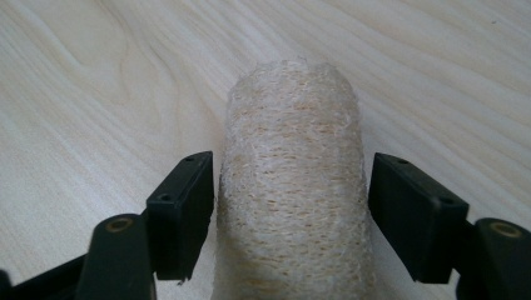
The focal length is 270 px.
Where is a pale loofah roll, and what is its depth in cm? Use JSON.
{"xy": [293, 254], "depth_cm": 6.6}
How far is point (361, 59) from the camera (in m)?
0.135
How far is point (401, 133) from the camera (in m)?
0.124
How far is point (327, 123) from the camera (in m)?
0.078
